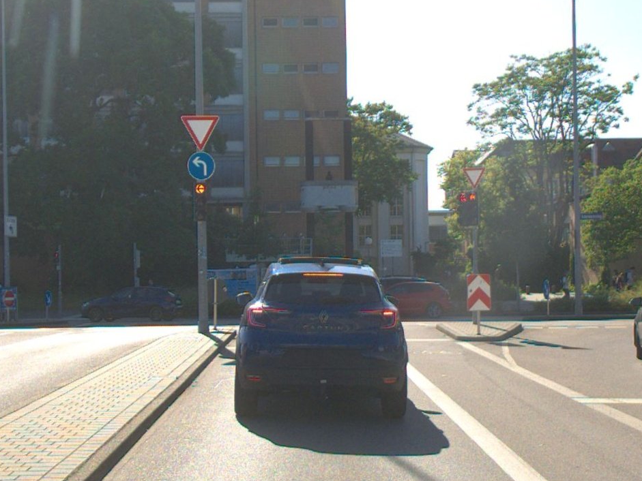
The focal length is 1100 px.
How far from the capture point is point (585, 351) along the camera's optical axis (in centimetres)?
2074

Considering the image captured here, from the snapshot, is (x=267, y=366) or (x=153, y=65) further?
(x=153, y=65)

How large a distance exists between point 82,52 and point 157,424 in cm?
5433

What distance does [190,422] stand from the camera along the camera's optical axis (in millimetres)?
10824

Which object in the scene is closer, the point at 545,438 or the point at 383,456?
the point at 383,456

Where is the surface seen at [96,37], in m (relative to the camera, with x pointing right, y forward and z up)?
(-12.56, 62.02, 10.84)

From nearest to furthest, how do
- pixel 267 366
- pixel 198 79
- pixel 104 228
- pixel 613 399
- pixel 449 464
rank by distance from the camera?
pixel 449 464, pixel 267 366, pixel 613 399, pixel 104 228, pixel 198 79

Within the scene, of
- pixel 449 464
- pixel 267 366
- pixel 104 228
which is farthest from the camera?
pixel 104 228

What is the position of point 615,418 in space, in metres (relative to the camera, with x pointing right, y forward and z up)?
(3.09, 11.46, -1.78)

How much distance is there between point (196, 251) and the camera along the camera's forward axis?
210ft

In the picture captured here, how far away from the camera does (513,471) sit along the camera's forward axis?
8.42m

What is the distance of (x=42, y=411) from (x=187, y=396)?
2587mm

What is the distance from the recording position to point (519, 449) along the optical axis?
9.46 metres

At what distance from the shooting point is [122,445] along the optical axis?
346 inches

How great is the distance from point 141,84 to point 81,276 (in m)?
10.8

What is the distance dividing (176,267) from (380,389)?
5941cm

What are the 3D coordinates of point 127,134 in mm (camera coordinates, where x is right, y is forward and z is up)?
(-10952, 62698, 5712)

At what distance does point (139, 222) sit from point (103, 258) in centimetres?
420

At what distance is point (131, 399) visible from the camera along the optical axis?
11.8 meters

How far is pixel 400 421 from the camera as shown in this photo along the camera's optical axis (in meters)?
11.2

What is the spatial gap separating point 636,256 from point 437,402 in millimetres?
56286

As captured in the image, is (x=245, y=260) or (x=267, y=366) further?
(x=245, y=260)

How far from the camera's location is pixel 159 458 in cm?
876
